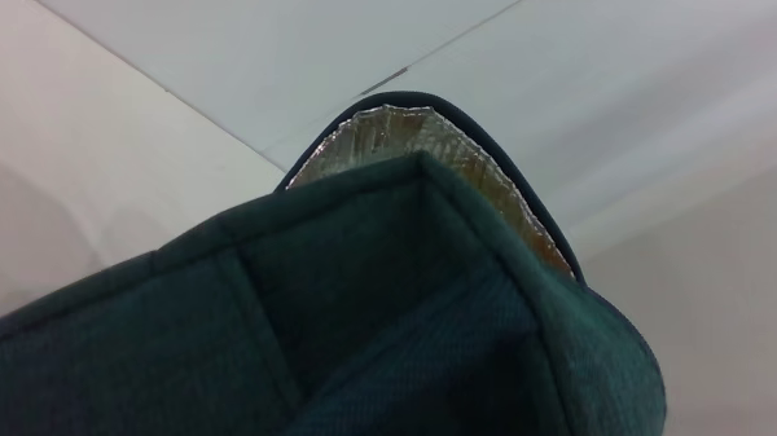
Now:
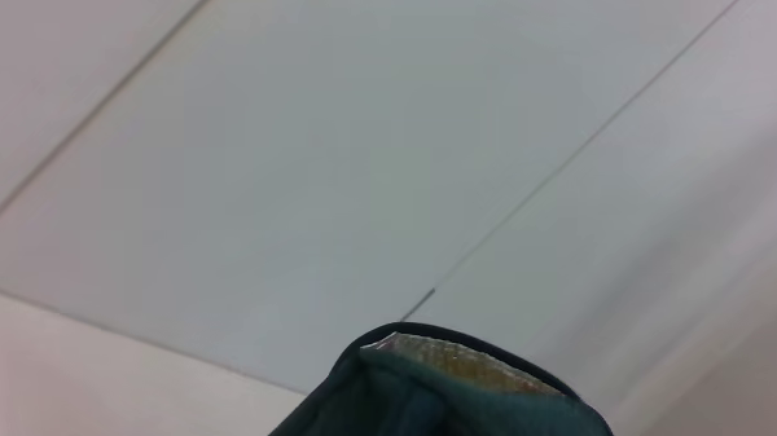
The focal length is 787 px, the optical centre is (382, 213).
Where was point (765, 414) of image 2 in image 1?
[676, 285]
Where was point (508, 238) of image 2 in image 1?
[499, 31]
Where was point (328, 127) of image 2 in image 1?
out of view
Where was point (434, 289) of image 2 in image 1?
[406, 65]
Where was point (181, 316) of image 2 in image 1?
[121, 6]
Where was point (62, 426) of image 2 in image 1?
out of view
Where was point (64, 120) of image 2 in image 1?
out of view
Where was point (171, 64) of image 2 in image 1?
out of view
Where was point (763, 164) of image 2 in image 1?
[774, 32]
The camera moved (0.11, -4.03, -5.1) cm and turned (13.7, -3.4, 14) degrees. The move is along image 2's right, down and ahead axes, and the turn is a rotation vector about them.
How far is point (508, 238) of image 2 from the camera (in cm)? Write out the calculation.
Same point in image 1: (499, 31)
Lens distortion: small
Corrected for the turn = (499, 31) rotated by (-13.7, 3.4, -14) degrees = (519, 192)
Disparity in y = 192 - 238 = -46 px
Pixels from centre = 192 - 213 = -21 px
Depth = (focal length × move down - pixels from centre × move ahead) / disparity = (787 × (-4.03) - (-21) × (-5.1)) / (-46) = (-3171.61 - 107.1) / (-46) = -3278.71 / (-46) = 71.3 cm
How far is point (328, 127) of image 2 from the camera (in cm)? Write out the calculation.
Same point in image 1: out of view, so can't triangulate
Estimated depth ≈ 48.3 cm
